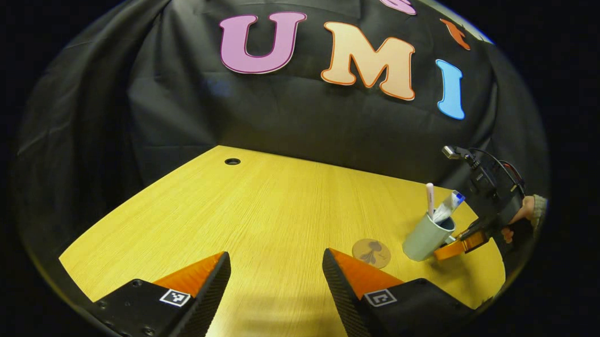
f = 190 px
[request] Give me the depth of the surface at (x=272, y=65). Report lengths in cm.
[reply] around 47.8 cm
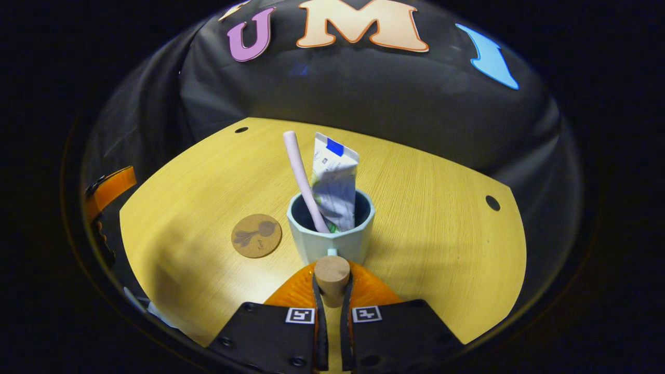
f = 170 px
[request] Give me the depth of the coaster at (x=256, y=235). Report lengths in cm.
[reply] around 22.6 cm
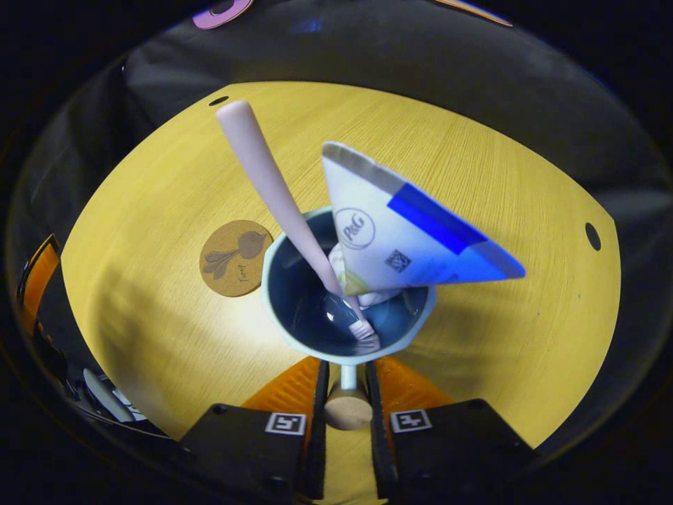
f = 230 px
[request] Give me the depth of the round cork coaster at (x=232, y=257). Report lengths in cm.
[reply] around 20.0 cm
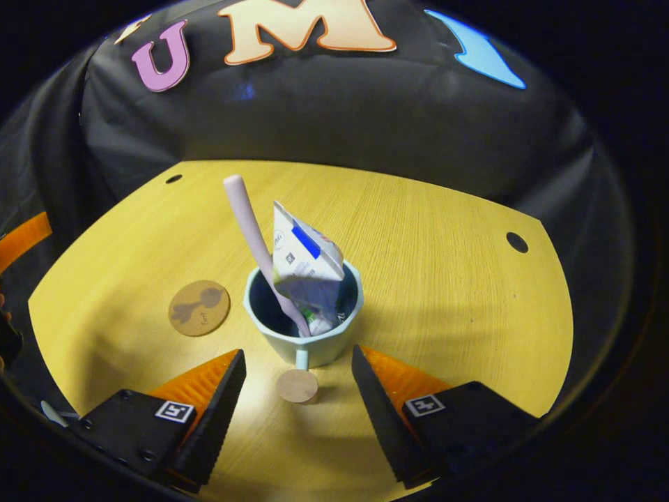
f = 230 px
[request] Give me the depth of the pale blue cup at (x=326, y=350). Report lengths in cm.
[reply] around 13.5 cm
